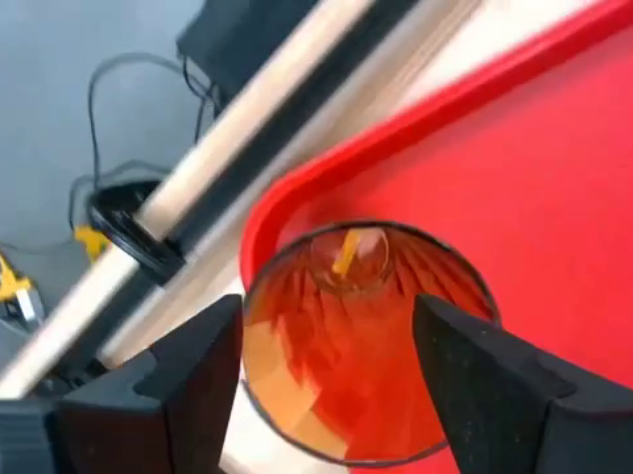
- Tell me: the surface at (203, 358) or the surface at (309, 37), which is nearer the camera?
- The surface at (203, 358).
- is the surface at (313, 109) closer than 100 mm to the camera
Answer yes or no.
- No.
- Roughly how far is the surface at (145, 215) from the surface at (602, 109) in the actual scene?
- About 309 mm.
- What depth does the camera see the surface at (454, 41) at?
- About 278 mm.
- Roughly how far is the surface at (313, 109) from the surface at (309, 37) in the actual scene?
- About 45 mm.
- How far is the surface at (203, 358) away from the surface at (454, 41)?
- About 276 mm.
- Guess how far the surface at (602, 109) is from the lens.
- About 282 mm.
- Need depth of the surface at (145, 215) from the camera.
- About 290 mm.
